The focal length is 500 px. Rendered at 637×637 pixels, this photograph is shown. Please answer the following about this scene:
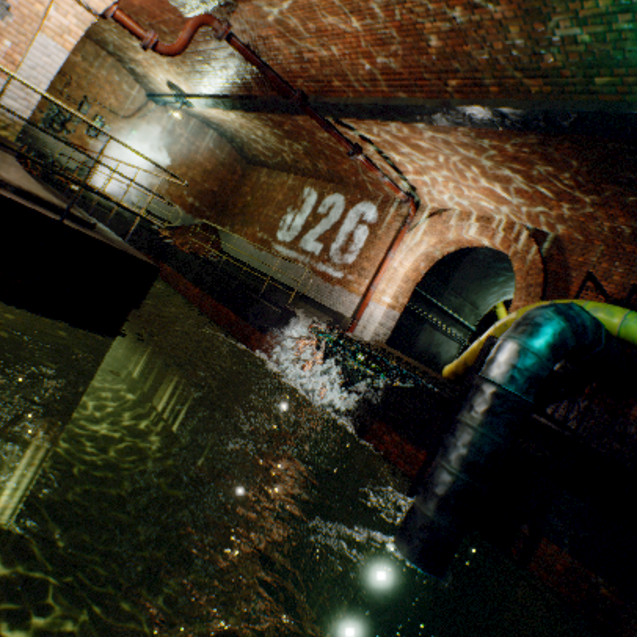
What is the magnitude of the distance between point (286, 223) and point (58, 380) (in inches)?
456

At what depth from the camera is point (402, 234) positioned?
13.5 m

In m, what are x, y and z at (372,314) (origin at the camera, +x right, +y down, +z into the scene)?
(1.47, -0.17, 13.72)

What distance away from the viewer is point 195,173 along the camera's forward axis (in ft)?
64.9

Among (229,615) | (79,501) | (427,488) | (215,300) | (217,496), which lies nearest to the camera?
(427,488)

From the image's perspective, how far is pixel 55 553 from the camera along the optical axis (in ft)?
27.2

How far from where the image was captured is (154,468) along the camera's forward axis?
12564 millimetres

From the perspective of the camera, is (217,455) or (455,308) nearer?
(217,455)

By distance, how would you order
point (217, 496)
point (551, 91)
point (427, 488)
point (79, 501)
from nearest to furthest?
point (427, 488) < point (551, 91) < point (79, 501) < point (217, 496)

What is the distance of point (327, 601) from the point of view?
365 inches

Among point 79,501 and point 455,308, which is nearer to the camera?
point 79,501

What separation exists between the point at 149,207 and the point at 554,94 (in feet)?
53.3

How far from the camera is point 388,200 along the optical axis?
1469 cm

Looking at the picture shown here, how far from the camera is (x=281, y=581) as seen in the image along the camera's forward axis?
9935 millimetres

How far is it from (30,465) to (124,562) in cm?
314

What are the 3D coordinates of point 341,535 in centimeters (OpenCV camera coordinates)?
(41, 386, 949)

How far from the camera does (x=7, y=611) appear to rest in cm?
691

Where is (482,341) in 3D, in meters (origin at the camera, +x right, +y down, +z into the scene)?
(2.66, 0.33, 8.25)

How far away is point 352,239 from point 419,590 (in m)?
11.1

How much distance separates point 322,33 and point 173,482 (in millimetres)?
10190

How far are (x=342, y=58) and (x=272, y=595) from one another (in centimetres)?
979

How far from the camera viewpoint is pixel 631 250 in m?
9.76

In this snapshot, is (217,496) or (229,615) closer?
(229,615)
